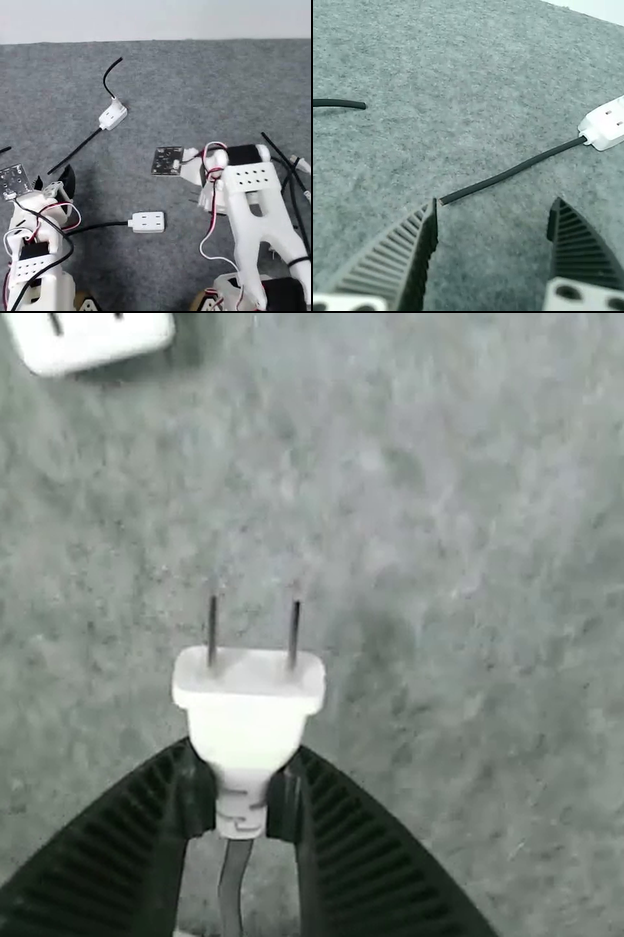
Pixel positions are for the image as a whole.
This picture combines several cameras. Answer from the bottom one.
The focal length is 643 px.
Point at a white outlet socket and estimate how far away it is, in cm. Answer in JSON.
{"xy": [90, 335], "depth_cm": 12.6}
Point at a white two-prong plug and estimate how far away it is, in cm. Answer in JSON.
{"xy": [245, 697], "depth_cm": 11.1}
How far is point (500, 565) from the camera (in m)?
0.171
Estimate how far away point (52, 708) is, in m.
0.180
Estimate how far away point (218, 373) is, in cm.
14.8
